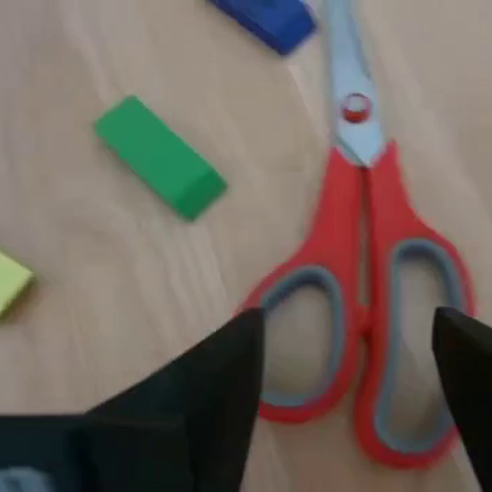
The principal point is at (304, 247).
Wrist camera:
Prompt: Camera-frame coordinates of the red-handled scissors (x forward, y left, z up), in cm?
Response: 15.1, -1.9, 2.6

